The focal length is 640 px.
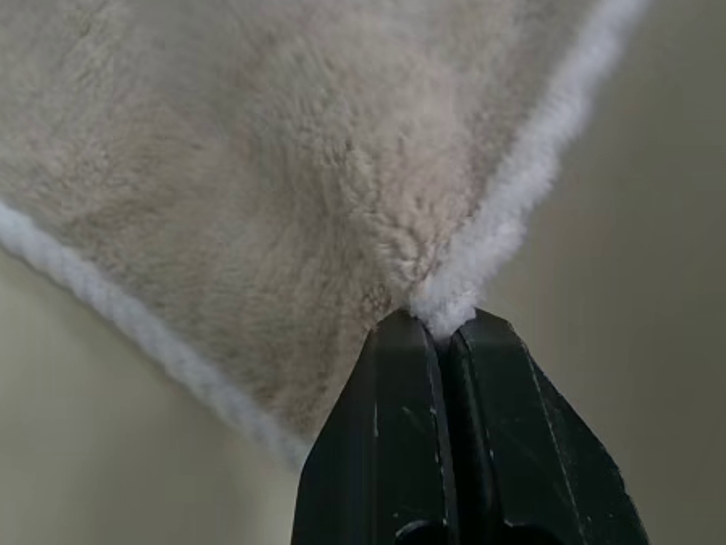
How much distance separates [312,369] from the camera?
10.3cm

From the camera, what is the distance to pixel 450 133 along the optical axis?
9.6cm

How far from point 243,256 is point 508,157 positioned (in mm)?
49

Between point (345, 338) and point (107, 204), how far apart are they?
0.198 feet

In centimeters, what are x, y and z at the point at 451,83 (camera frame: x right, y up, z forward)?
(1.4, 3.0, 10.0)

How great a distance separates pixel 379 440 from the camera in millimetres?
64

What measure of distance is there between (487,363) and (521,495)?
0.017 metres

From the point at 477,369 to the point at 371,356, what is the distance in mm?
12

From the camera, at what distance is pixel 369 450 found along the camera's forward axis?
0.063 m

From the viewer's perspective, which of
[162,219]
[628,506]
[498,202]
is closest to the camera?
[628,506]

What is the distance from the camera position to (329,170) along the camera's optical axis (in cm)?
10.1

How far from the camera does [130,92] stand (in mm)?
129

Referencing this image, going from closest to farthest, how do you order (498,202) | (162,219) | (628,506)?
(628,506), (498,202), (162,219)

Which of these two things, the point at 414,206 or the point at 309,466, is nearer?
the point at 309,466

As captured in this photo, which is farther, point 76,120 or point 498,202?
point 76,120

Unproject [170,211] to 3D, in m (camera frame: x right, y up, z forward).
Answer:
(-0.037, 0.012, 0.122)

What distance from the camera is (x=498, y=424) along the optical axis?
0.066m

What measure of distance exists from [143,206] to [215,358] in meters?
0.034

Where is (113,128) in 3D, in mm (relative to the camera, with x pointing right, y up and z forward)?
(-50, 29, 129)

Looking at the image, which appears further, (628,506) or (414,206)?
(414,206)

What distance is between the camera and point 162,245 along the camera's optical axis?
0.122 m

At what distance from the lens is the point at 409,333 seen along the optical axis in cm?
8.0
